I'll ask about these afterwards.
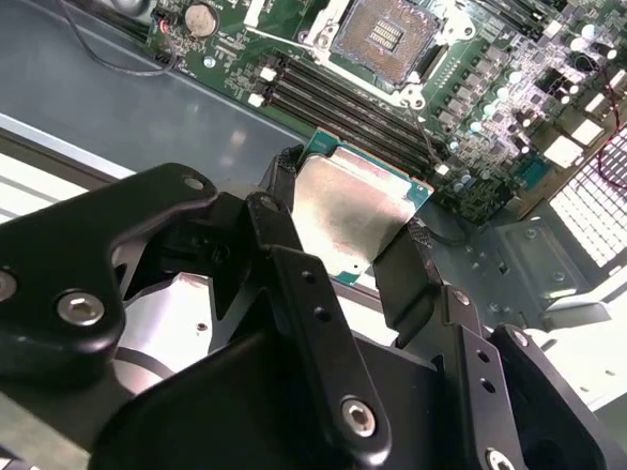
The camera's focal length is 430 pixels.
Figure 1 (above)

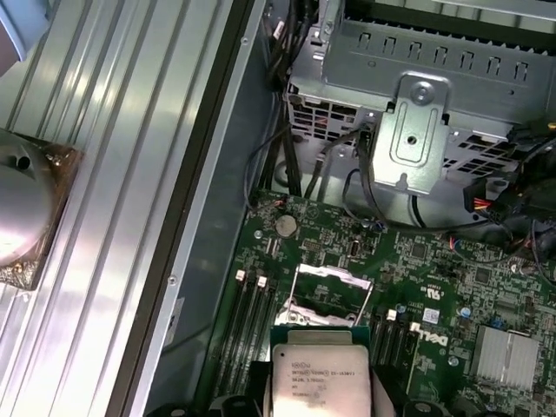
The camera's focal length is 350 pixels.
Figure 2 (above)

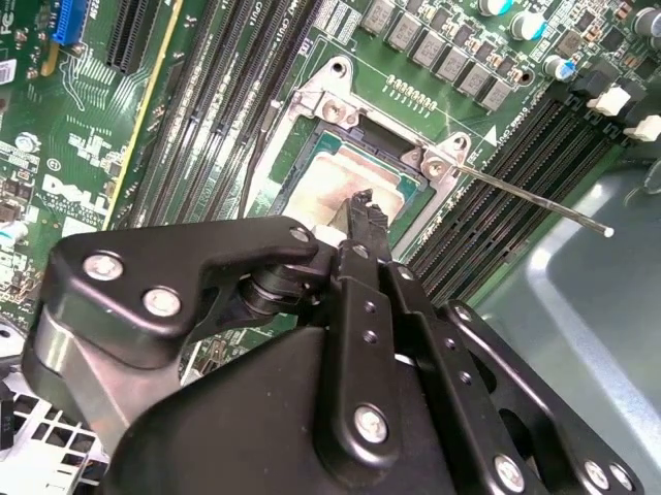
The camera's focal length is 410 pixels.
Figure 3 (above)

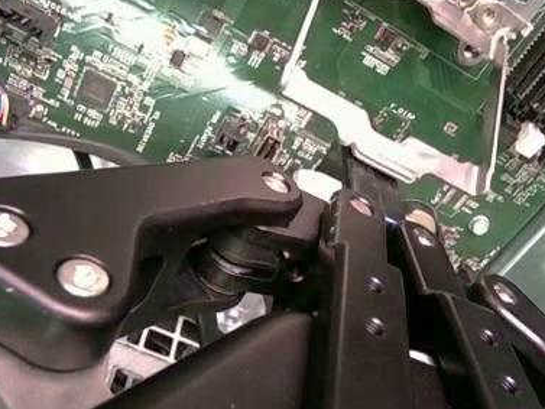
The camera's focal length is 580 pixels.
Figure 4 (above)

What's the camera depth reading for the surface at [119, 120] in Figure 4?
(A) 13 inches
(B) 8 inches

(B)

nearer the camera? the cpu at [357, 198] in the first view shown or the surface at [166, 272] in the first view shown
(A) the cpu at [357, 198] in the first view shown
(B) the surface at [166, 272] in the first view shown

(B)

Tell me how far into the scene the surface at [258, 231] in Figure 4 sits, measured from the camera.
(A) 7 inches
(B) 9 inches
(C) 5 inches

(C)

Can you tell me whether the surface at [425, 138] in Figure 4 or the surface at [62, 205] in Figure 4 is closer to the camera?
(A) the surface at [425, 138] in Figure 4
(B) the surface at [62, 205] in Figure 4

(B)

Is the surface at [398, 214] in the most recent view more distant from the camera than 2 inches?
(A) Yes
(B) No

(A)

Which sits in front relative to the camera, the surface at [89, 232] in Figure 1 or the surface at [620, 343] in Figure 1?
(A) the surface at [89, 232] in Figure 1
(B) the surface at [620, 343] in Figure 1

(A)

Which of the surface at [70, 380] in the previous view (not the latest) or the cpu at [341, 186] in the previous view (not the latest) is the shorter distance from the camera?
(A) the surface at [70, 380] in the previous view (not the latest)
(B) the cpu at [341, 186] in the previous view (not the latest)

(A)

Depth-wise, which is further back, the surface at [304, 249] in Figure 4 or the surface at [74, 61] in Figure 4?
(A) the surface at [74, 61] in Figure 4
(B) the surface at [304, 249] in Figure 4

(A)

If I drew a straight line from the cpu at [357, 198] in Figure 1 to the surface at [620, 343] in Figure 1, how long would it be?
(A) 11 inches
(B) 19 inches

(B)

